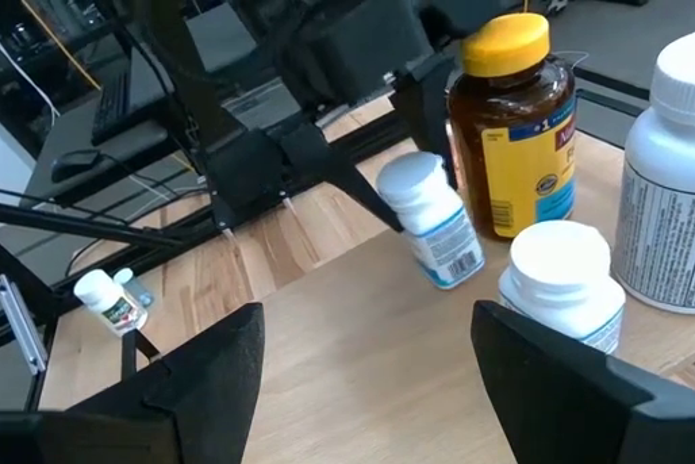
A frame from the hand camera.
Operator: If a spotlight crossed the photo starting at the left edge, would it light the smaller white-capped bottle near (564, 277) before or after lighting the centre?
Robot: after
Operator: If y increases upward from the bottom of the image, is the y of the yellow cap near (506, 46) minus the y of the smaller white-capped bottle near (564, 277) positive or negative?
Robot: positive
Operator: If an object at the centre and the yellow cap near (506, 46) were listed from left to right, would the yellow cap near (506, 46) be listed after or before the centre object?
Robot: after
